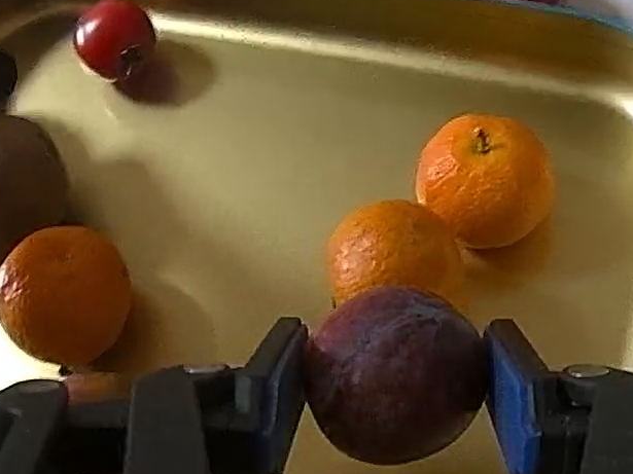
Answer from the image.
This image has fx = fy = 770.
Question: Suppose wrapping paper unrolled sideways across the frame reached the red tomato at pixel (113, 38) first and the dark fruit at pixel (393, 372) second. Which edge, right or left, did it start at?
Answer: Left.

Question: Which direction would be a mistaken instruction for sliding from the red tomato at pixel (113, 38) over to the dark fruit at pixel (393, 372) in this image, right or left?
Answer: Left.

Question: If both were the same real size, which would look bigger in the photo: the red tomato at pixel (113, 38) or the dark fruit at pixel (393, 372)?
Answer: The dark fruit.

